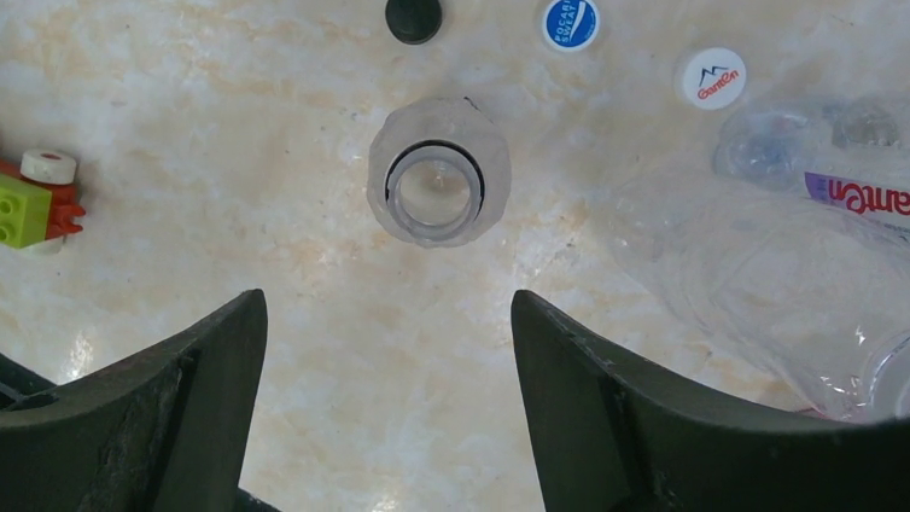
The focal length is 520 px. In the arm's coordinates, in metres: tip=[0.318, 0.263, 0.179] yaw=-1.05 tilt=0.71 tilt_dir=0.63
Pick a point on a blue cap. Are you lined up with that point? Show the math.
Blue cap: pixel (570, 23)
Going straight down, the gripper lands at: (420, 216)
Error right in the image ≈ 0.078 m
Error up in the image ≈ 0.103 m
Image right, in the arm's axes = (cos(yaw), sin(yaw)) = (cos(-1.05), sin(-1.05)) = (0.498, -0.867)
Image up, in the arm's axes = (-sin(yaw), cos(yaw)) = (0.867, 0.498)
Move = error right * image right + error up * image up = 0.078 * (0.498, -0.867) + 0.103 * (0.867, 0.498) = (0.128, -0.016) m
New position = tip + move = (0.318, 0.263) + (0.128, -0.016) = (0.446, 0.247) m
Distance to move = sqrt(0.128^2 + (-0.016)^2) = 0.129 m
Lined up (within 0.02 m)? 0.129 >= 0.02, so no
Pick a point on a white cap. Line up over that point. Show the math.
White cap: pixel (711, 77)
Going straight down, the gripper lands at: (420, 216)
Error right in the image ≈ 0.150 m
Error up in the image ≈ 0.077 m
Image right, in the arm's axes = (cos(yaw), sin(yaw)) = (cos(-1.05), sin(-1.05)) = (0.498, -0.867)
Image up, in the arm's axes = (-sin(yaw), cos(yaw)) = (0.867, 0.498)
Move = error right * image right + error up * image up = 0.150 * (0.498, -0.867) + 0.077 * (0.867, 0.498) = (0.141, -0.092) m
New position = tip + move = (0.318, 0.263) + (0.141, -0.092) = (0.459, 0.171) m
Distance to move = sqrt(0.141^2 + (-0.092)^2) = 0.168 m
Already lined up (within 0.02 m)? 0.168 >= 0.02, so no
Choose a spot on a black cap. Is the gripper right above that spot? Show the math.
Black cap: pixel (413, 13)
Going straight down, the gripper lands at: (420, 216)
Error right in the image ≈ -0.003 m
Error up in the image ≈ 0.109 m
Image right, in the arm's axes = (cos(yaw), sin(yaw)) = (cos(-1.05), sin(-1.05)) = (0.498, -0.867)
Image up, in the arm's axes = (-sin(yaw), cos(yaw)) = (0.867, 0.498)
Move = error right * image right + error up * image up = -0.003 * (0.498, -0.867) + 0.109 * (0.867, 0.498) = (0.093, 0.057) m
New position = tip + move = (0.318, 0.263) + (0.093, 0.057) = (0.411, 0.320) m
Distance to move = sqrt(0.093^2 + 0.057^2) = 0.109 m
Lined up (within 0.02 m)? 0.109 >= 0.02, so no
